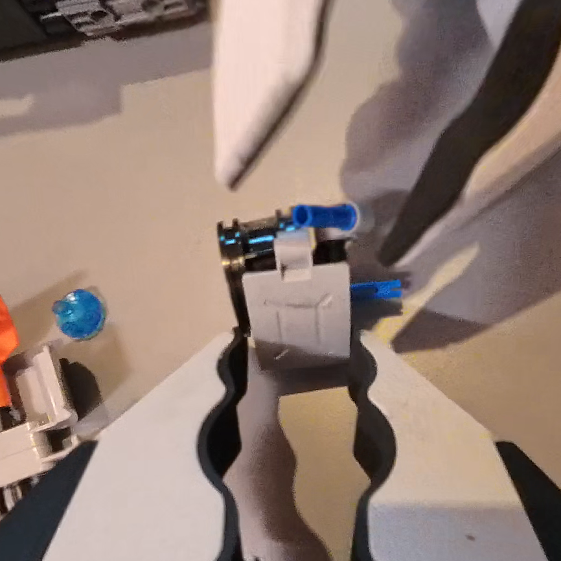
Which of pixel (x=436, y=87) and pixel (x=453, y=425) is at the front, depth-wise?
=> Pixel (x=453, y=425)
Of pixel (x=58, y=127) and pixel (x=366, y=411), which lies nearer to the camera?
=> Pixel (x=366, y=411)
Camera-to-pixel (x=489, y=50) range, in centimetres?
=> 17.5 centimeters
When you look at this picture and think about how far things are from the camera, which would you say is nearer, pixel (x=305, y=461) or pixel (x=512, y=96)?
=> Pixel (x=512, y=96)
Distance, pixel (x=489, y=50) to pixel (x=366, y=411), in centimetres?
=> 12.9 centimeters
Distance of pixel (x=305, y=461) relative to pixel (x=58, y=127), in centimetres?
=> 14.3 centimeters
